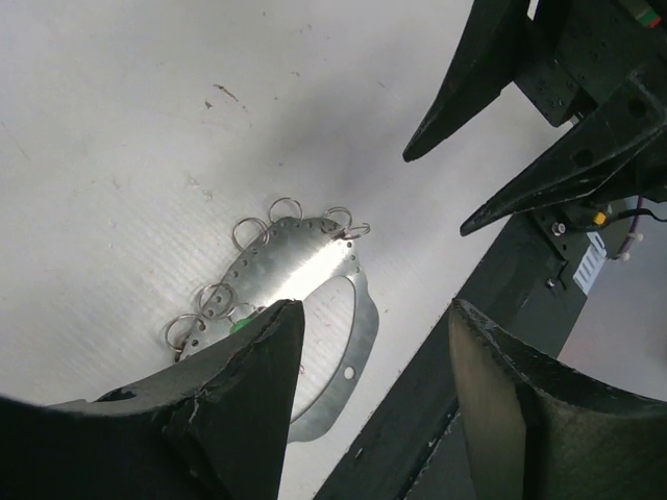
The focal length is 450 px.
Q1. Estimate how far from the lens the spot at pixel [340, 352] is. In millimetres, please. Roughly is fine. Answer in a sentence.
A1. The distance between the lens and the spot at pixel [340, 352] is 324 mm.

Q2. Which one's further back, the spot at pixel [324, 344] or the spot at pixel [81, 173]? Answer in a sentence.
A2. As for the spot at pixel [324, 344] and the spot at pixel [81, 173], the farther away is the spot at pixel [324, 344].

Q3. The spot at pixel [10, 300] from the spot at pixel [81, 173], distance? In millimetres, please. Roughly is fine. Answer in a sentence.
A3. The real-world distance between the spot at pixel [10, 300] and the spot at pixel [81, 173] is approximately 78 mm.

Q4. Checking: how far is the spot at pixel [10, 300] from my camera right now? In millimetres, please. Roughly is fine. Answer in a sentence.
A4. Seen from the camera, the spot at pixel [10, 300] lies at a depth of 252 mm.

Q5. Give the 3D distance separating the spot at pixel [340, 352] and the spot at pixel [571, 360]. In millimetres, please. Roughly is fine. Answer in a sentence.
A5. From the spot at pixel [340, 352] to the spot at pixel [571, 360] it is 258 mm.

Q6. How far is the spot at pixel [27, 176] from where the picture was taken? In millimetres, please. Roughly is fine. Answer in a sentence.
A6. The camera's distance to the spot at pixel [27, 176] comes out to 263 mm.

Q7. Please report the distance between the lens and the spot at pixel [84, 66]. In millimetres, please. Roughly is fine. Answer in a sentence.
A7. Along the camera's viewing axis, the spot at pixel [84, 66] is 283 mm out.

Q8. How far apart, point to point, are the spot at pixel [27, 176] and the spot at pixel [324, 344]? In millimetres, please. Roughly is fine. Answer in a sentence.
A8. The Euclidean distance from the spot at pixel [27, 176] to the spot at pixel [324, 344] measures 201 mm.

